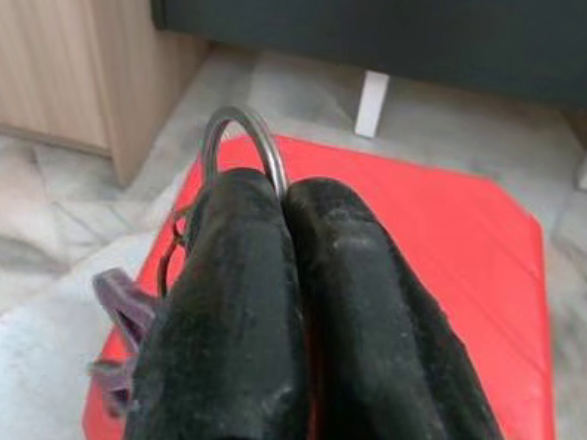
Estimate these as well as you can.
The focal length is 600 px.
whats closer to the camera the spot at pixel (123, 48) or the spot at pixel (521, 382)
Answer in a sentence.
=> The closer one is the spot at pixel (521, 382).
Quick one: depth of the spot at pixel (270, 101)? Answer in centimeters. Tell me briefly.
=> 118.0 cm, roughly.
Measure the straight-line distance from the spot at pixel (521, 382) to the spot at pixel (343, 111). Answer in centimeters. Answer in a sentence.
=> I get 87.3 cm.
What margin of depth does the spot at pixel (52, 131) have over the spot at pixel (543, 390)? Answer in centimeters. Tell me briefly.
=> 59.1 cm farther.
